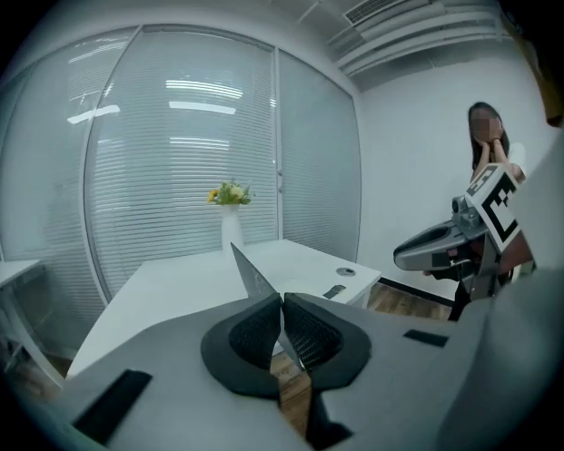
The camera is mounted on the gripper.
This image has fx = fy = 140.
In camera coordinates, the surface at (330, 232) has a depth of 115.4 cm.
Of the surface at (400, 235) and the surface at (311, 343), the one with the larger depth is the surface at (400, 235).
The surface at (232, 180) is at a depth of 67.8 cm.
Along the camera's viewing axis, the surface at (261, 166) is 75.4 cm out.
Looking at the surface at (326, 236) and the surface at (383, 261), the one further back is the surface at (383, 261).
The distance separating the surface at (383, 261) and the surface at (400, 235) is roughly 34.9 cm.
